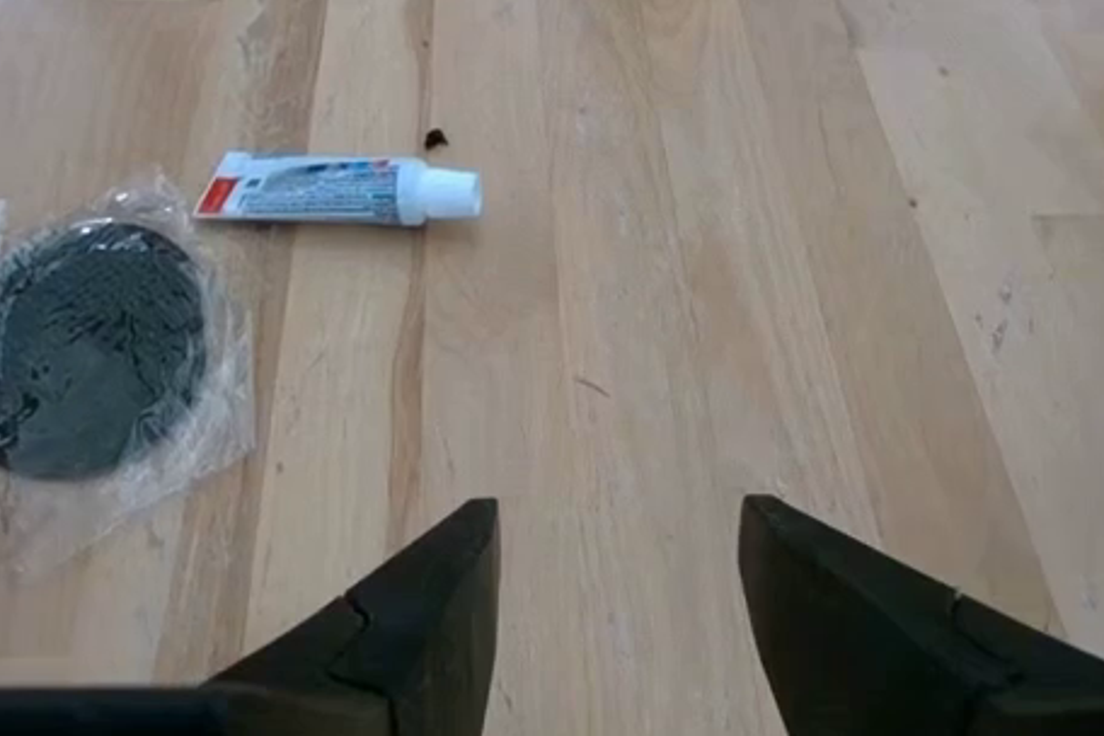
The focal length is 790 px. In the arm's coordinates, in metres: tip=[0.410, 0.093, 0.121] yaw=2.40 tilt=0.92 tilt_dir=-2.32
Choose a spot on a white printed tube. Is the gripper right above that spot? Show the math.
White printed tube: pixel (388, 192)
Going straight down, the gripper lands at: (585, 702)
Offset right in the image ≈ -0.064 m
Offset up in the image ≈ 0.162 m
Image right, in the arm's axes = (cos(yaw), sin(yaw)) = (cos(2.40), sin(2.40)) = (-0.737, 0.675)
Image up, in the arm's axes = (-sin(yaw), cos(yaw)) = (-0.675, -0.737)
Move = offset right × image right + offset up × image up = -0.064 × (-0.737, 0.675) + 0.162 × (-0.675, -0.737) = (-0.062, -0.163) m
Goal = tip + move = (0.410, 0.093) + (-0.062, -0.163) = (0.348, -0.070) m
Distance to move = √((-0.062)² + (-0.163)²) = 0.174 m
Lined up (within 0.02 m)? 0.174 ≥ 0.02, so no
